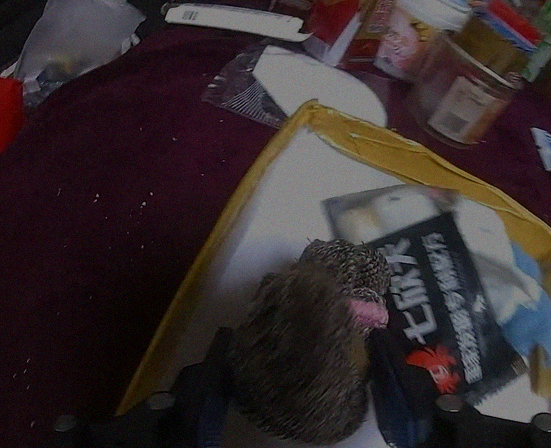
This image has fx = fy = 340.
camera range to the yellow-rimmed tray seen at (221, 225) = 123 millimetres
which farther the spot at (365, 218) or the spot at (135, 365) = the spot at (365, 218)
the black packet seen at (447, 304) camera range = 123 millimetres
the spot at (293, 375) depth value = 89 millimetres
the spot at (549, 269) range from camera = 175 millimetres
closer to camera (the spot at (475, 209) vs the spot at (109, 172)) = the spot at (475, 209)
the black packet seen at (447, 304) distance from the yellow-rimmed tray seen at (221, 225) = 95 millimetres
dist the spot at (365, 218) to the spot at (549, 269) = 151 millimetres
